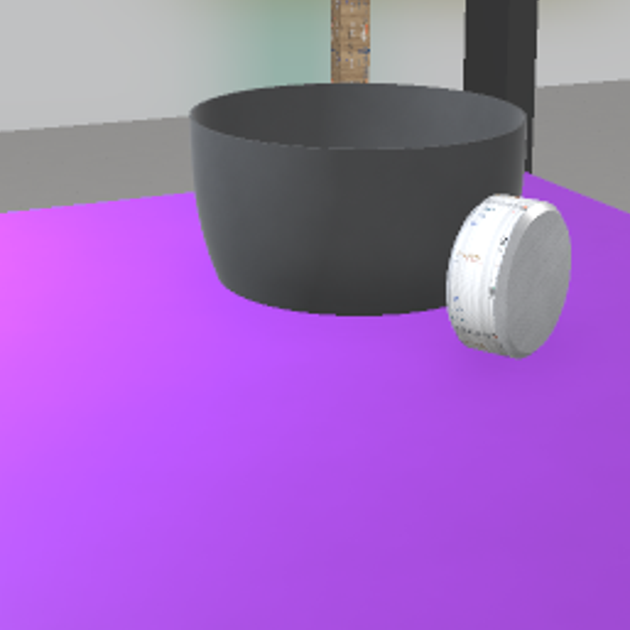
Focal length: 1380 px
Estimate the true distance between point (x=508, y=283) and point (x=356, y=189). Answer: 11.5 cm.
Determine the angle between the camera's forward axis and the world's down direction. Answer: 70°.
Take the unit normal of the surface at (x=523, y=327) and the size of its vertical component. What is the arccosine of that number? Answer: 90°.
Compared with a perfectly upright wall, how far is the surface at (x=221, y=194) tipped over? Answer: 4°.
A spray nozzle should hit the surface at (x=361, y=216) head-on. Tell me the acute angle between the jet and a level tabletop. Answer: 4°.
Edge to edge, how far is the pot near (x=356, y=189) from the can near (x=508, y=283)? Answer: 3.4 cm.
